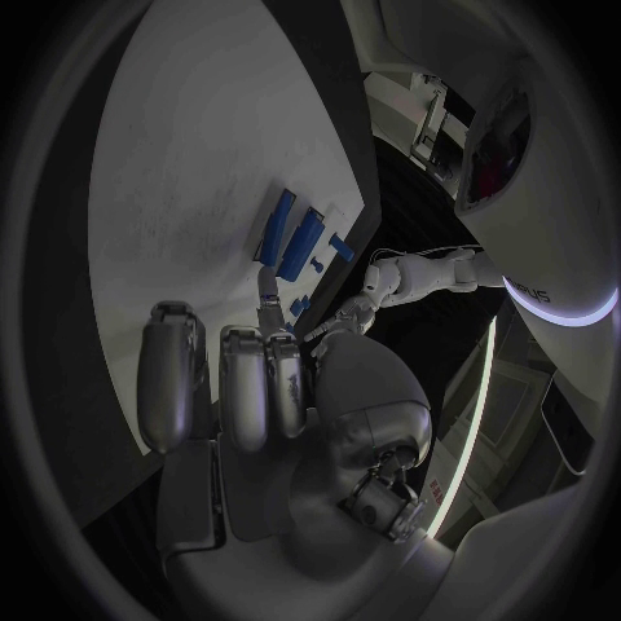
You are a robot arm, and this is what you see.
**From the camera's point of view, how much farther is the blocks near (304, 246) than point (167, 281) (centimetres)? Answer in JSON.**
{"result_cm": 7.1}

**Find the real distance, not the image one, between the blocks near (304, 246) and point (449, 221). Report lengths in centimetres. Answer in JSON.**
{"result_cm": 142.8}

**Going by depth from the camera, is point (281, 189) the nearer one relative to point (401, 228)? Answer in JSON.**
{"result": true}

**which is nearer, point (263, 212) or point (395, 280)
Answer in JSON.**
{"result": "point (263, 212)"}

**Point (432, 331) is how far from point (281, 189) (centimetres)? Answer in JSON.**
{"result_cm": 138.0}

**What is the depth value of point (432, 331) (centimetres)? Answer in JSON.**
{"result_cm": 110.0}

